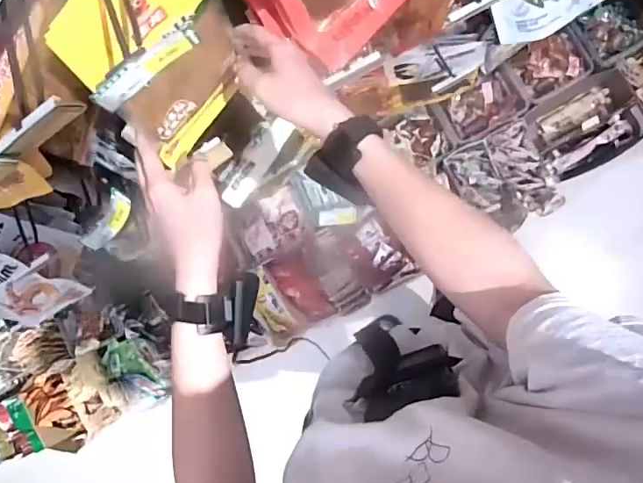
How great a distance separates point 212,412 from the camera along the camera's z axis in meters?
0.439

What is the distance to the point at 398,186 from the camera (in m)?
0.444

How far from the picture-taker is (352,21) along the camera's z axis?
56.1 cm

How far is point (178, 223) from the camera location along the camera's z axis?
468mm

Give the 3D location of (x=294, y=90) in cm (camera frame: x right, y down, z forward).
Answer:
(-2.6, -13.9, 48.7)

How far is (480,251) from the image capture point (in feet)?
1.343

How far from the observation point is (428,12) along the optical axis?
709mm

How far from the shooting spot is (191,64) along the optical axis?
1.704 feet

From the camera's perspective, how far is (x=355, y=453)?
389 mm

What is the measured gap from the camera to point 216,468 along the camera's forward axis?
43.4cm
